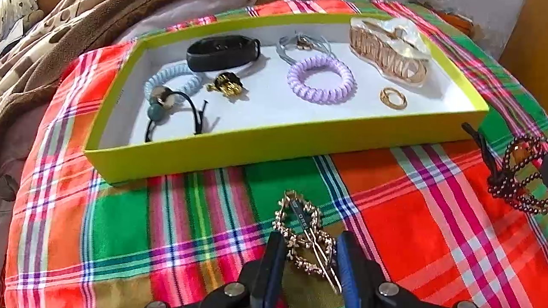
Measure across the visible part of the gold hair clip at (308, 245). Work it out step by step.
True size ≈ 5.3 cm
Endpoints: (283, 195), (329, 285)
Size in the image = √((329 - 283)² + (285 - 195)²) = 101 px
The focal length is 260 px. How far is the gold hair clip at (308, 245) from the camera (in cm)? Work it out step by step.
Distance from the camera = focal length × true size / size in the image = 260 × 5.3 / 101 = 13.6 cm
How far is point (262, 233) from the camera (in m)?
0.132
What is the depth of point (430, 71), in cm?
21.4
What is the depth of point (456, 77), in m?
0.184
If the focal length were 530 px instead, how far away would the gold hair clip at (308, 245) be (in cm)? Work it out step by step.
Distance from the camera = focal length × true size / size in the image = 530 × 5.3 / 101 = 27.8 cm
